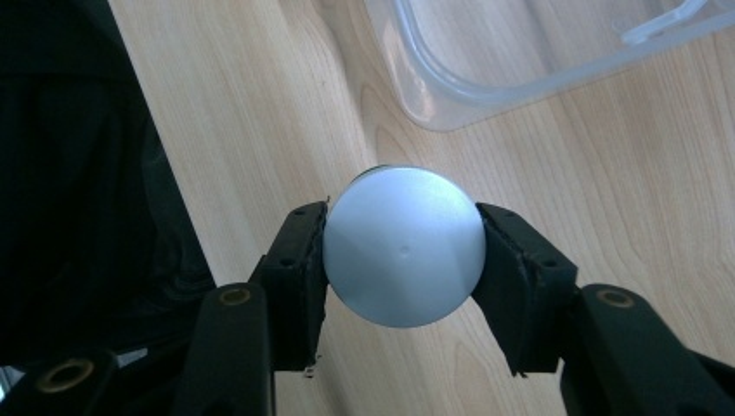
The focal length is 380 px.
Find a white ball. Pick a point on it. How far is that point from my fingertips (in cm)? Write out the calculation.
Where the fingertips would meet: pixel (396, 229), depth ≈ 11.2 cm
White ball: pixel (403, 245), depth ≈ 8.7 cm
Ahead = object depth - fingertip depth = 8.7 - 11.2 = -2.5 cm
Right of the fingertips ≈ -0.1 cm
Down from the fingertips ≈ 0.2 cm
Total distance = √(ahead² + right² + down²) = √((-2.5)² + (-0.1)² + 0.2²) = 2.5 cm
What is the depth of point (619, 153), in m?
0.240
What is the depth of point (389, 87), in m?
0.239
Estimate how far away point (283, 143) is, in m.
0.240
